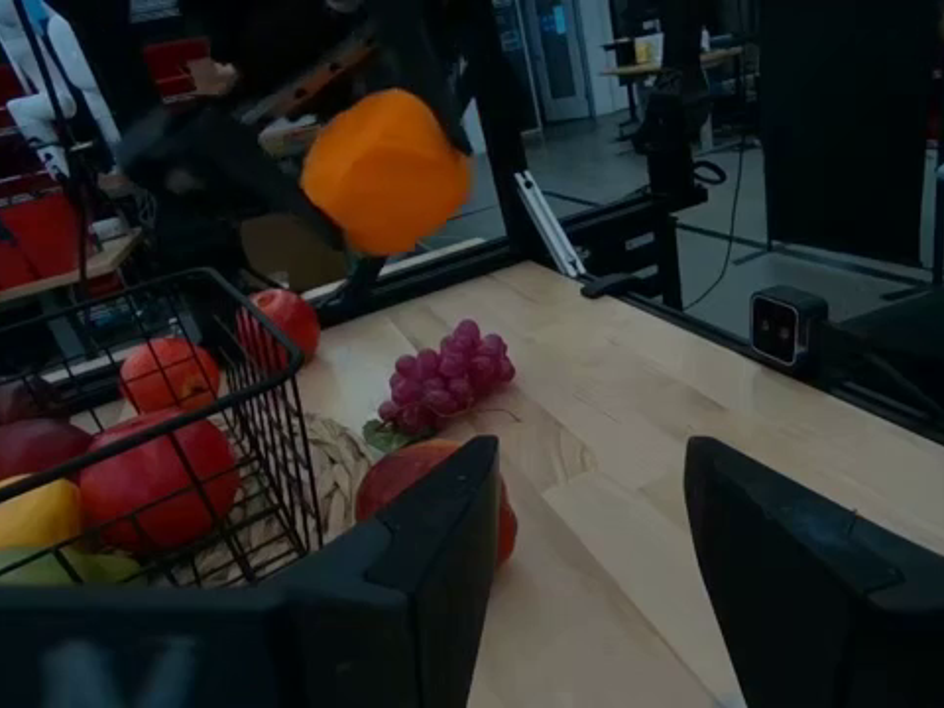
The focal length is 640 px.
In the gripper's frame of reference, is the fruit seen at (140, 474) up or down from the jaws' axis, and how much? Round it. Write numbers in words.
thirteen centimetres down
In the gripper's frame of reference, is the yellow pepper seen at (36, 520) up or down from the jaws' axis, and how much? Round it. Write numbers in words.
fourteen centimetres down
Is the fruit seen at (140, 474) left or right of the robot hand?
left
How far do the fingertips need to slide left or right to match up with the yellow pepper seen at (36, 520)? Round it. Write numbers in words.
twenty-eight centimetres to the left
